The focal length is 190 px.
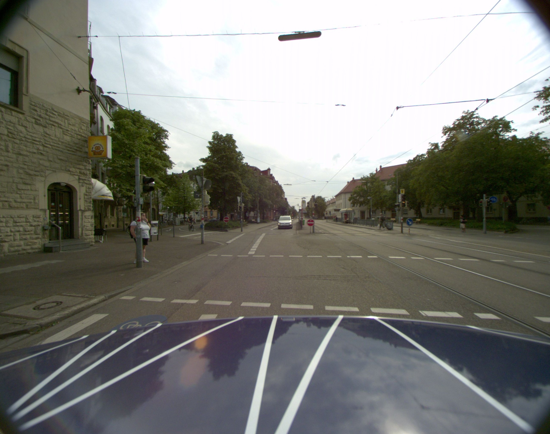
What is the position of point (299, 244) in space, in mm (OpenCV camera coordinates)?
(1402, 1486, 11358)

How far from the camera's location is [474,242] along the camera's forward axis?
38.9 feet

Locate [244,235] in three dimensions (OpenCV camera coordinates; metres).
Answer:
(-2.76, 1.46, 16.77)

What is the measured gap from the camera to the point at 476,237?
48.5ft

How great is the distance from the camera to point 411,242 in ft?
37.4

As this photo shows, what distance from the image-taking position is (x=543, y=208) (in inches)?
1284

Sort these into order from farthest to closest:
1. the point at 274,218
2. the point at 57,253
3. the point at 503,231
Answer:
the point at 274,218
the point at 503,231
the point at 57,253

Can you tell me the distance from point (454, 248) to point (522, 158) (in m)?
19.6

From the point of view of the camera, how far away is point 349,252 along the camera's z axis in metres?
8.72

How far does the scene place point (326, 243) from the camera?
11.5 m

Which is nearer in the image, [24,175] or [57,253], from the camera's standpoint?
[24,175]

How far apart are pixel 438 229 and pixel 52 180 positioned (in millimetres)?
32588

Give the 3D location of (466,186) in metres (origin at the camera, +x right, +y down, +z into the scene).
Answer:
(20.95, -3.55, 21.27)

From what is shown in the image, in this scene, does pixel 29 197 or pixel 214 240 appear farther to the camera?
pixel 214 240

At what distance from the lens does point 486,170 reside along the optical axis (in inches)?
756

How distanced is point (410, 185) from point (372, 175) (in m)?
30.1

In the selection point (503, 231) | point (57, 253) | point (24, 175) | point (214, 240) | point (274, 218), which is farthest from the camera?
point (274, 218)

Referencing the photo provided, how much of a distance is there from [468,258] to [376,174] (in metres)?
60.6

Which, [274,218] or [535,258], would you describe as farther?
[274,218]

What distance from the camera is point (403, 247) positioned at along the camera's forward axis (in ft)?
32.5

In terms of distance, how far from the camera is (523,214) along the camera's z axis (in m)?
35.6

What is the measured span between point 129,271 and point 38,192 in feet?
17.6

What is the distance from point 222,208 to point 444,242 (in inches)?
913
